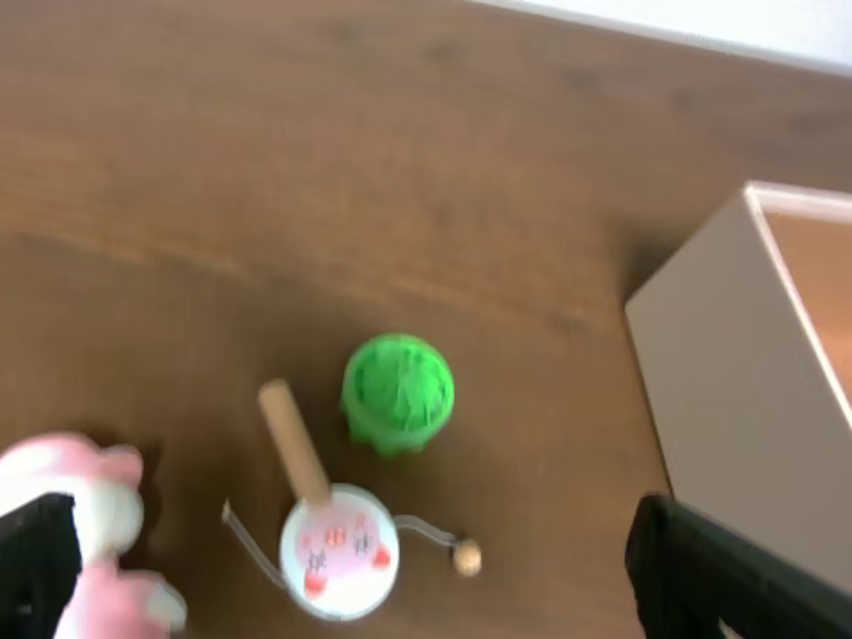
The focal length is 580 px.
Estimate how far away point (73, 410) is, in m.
0.262
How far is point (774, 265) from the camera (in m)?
0.224
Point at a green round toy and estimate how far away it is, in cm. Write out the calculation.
Pixel: (398, 393)
Endpoints: (398, 334), (398, 453)
Span in pixels = 453 - 334 = 119 px
Real span ≈ 5.5 cm
Distance from the camera = focal length · real span / span in pixels = 580 · 5.5 / 119 = 26.8 cm
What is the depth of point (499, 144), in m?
0.403
